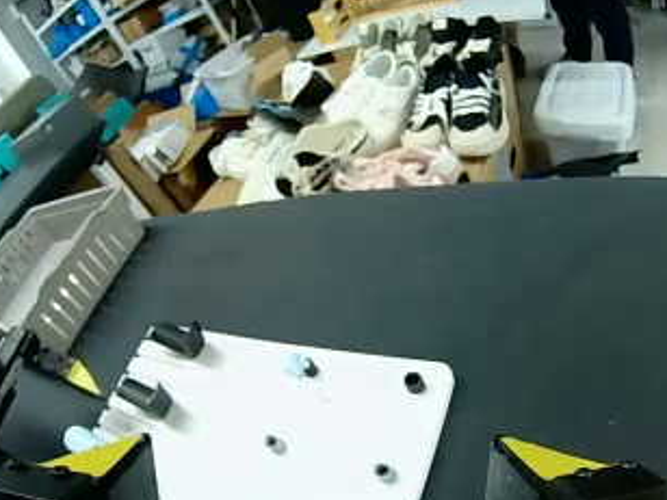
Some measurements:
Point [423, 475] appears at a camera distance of 0.236 m.
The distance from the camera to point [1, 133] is 2.762 m.
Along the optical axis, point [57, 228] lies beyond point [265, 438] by 0.434 m.
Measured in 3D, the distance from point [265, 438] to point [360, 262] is 0.171 m.
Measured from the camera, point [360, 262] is 0.388 m away.
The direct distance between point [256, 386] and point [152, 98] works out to 3.656 m.
